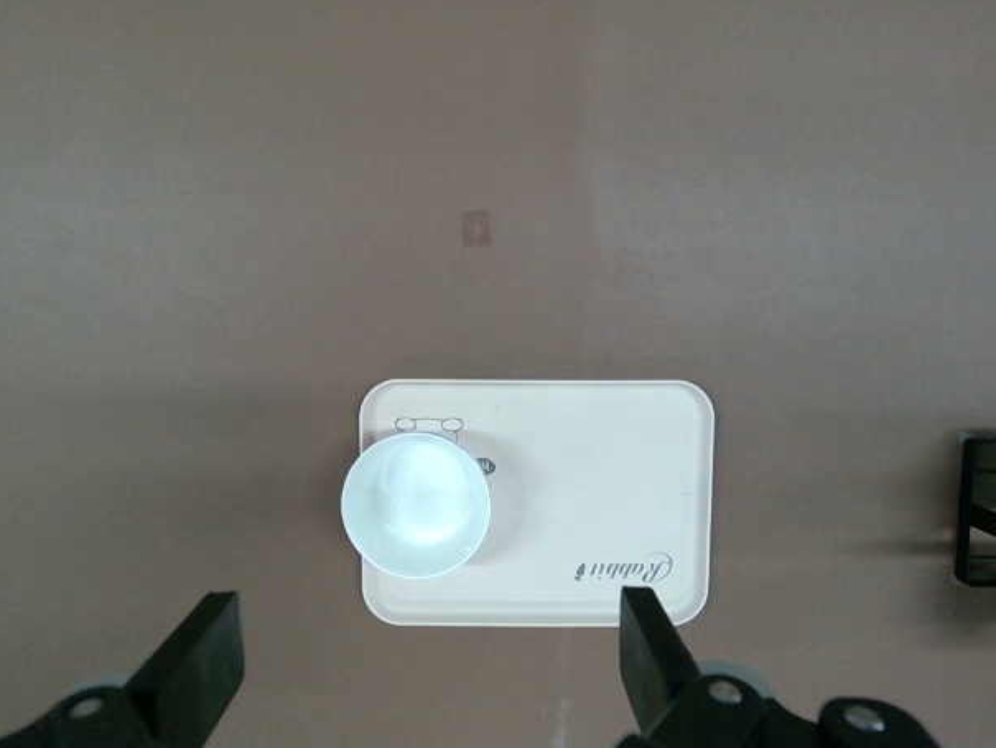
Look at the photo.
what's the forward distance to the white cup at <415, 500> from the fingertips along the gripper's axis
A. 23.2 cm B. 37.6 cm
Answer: B
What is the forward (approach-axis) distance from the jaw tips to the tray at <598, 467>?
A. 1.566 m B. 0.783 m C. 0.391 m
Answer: C
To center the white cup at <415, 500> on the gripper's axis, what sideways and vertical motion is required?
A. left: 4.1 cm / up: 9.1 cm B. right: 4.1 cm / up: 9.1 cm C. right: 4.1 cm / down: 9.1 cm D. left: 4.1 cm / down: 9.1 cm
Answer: D
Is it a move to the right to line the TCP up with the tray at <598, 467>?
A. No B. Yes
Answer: B
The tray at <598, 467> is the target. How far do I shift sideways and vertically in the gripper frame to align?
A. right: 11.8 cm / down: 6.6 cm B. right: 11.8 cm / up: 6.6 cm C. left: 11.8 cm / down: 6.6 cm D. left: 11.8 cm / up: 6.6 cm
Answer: A
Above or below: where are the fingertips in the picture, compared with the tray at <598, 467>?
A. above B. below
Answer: B
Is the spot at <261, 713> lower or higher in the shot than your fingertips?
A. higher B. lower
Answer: B
